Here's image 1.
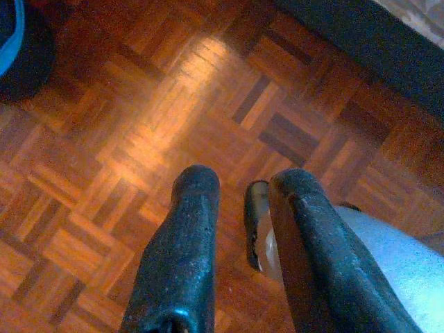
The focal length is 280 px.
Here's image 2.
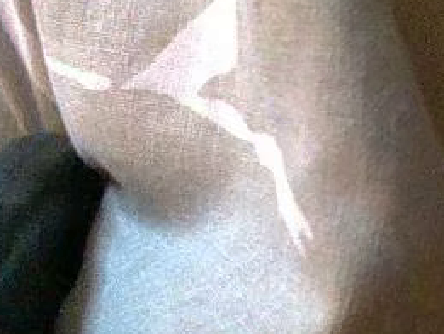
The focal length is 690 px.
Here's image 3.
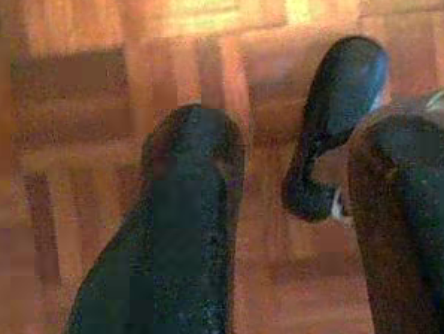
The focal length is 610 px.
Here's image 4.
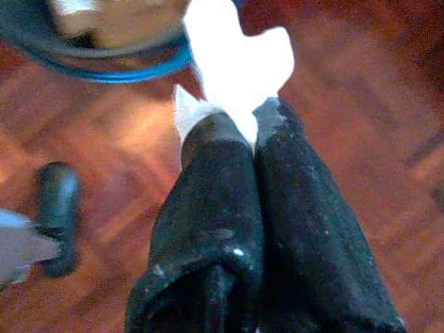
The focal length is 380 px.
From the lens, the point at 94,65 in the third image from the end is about 3.1 inches away.
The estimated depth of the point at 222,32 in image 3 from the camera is 24.5 inches.
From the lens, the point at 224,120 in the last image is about 3.0 inches away.
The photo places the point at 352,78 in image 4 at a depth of 25.1 inches.
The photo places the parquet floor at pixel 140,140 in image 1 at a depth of 24.2 inches.
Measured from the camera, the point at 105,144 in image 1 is 24.2 inches away.
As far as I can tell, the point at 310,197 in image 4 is 2.3 inches from the camera.
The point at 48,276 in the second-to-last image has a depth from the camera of 27.0 inches.
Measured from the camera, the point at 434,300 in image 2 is 2.3 inches away.
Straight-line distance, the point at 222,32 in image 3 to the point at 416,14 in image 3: 8.1 inches.
